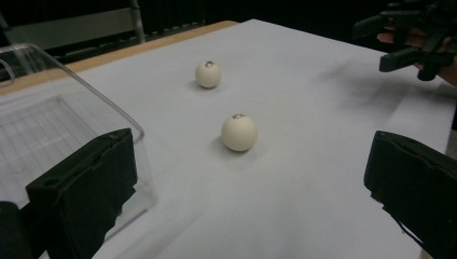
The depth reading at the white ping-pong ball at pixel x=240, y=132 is 24.5 cm.
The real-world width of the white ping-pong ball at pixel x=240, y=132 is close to 3.8 cm.
